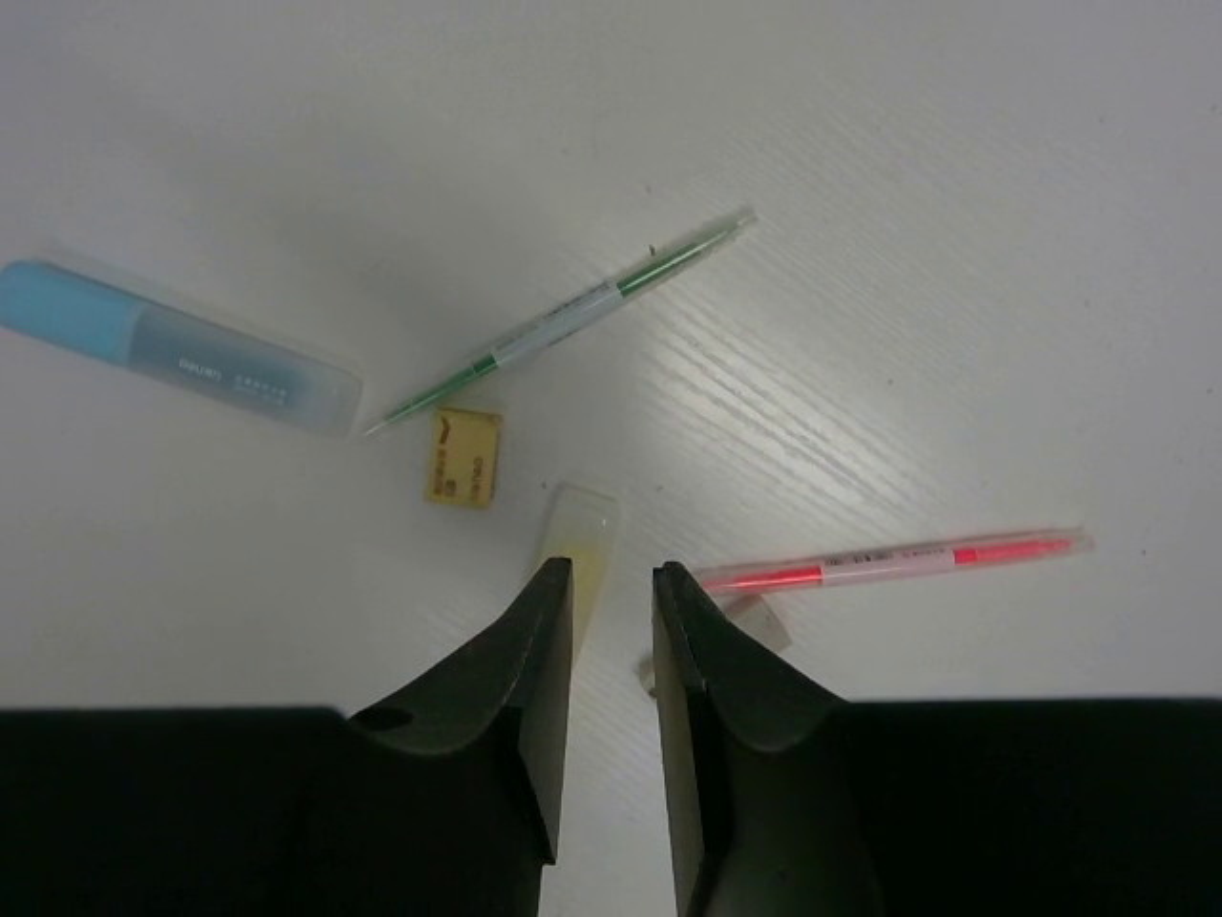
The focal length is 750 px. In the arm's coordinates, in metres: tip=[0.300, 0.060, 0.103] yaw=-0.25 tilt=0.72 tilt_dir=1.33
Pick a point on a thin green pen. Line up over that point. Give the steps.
Thin green pen: at (596, 304)
Spot straight below the gripper: (616, 483)
Error right in the picture ~ -0.007 m
Error up in the picture ~ 0.062 m
Picture right, in the arm's axes = (cos(yaw), sin(yaw)) = (cos(-0.25), sin(-0.25)) = (0.969, -0.247)
Picture up, in the arm's axes = (-sin(yaw), cos(yaw)) = (0.247, 0.969)
Move = error right * picture right + error up * picture up = -0.007 * (0.969, -0.247) + 0.062 * (0.247, 0.969) = (0.009, 0.062) m
Target = tip + move = (0.300, 0.060) + (0.009, 0.062) = (0.309, 0.122) m
Length of the move = sqrt(0.009**2 + 0.062**2) = 0.063 m
Lined up to begin with (within 0.02 m)? 0.063 >= 0.02, so no
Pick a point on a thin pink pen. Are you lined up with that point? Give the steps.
Thin pink pen: at (930, 558)
Spot straight below the gripper: (616, 483)
Error right in the picture ~ 0.113 m
Error up in the picture ~ -0.028 m
Picture right, in the arm's axes = (cos(yaw), sin(yaw)) = (cos(-0.25), sin(-0.25)) = (0.969, -0.247)
Picture up, in the arm's axes = (-sin(yaw), cos(yaw)) = (0.247, 0.969)
Move = error right * picture right + error up * picture up = 0.113 * (0.969, -0.247) + (-0.028) * (0.247, 0.969) = (0.103, -0.055) m
Target = tip + move = (0.300, 0.060) + (0.103, -0.055) = (0.403, 0.005) m
Length of the move = sqrt(0.103**2 + (-0.055)**2) = 0.117 m
Lined up (within 0.02 m)? 0.117 >= 0.02, so no
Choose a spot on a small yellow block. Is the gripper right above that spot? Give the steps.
Small yellow block: at (464, 438)
Spot straight below the gripper: (616, 483)
Error right in the picture ~ -0.051 m
Error up in the picture ~ 0.017 m
Picture right, in the arm's axes = (cos(yaw), sin(yaw)) = (cos(-0.25), sin(-0.25)) = (0.969, -0.247)
Picture up, in the arm's axes = (-sin(yaw), cos(yaw)) = (0.247, 0.969)
Move = error right * picture right + error up * picture up = -0.051 * (0.969, -0.247) + 0.017 * (0.247, 0.969) = (-0.045, 0.029) m
Target = tip + move = (0.300, 0.060) + (-0.045, 0.029) = (0.255, 0.089) m
Length of the move = sqrt((-0.045)**2 + 0.029**2) = 0.054 m
Lined up (within 0.02 m)? 0.054 >= 0.02, so no
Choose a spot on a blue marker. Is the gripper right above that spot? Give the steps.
Blue marker: at (79, 314)
Spot straight below the gripper: (616, 483)
Error right in the picture ~ -0.176 m
Error up in the picture ~ 0.059 m
Picture right, in the arm's axes = (cos(yaw), sin(yaw)) = (cos(-0.25), sin(-0.25)) = (0.969, -0.247)
Picture up, in the arm's axes = (-sin(yaw), cos(yaw)) = (0.247, 0.969)
Move = error right * picture right + error up * picture up = -0.176 * (0.969, -0.247) + 0.059 * (0.247, 0.969) = (-0.156, 0.101) m
Target = tip + move = (0.300, 0.060) + (-0.156, 0.101) = (0.144, 0.161) m
Length of the move = sqrt((-0.156)**2 + 0.101**2) = 0.186 m
Lined up (within 0.02 m)? 0.186 >= 0.02, so no
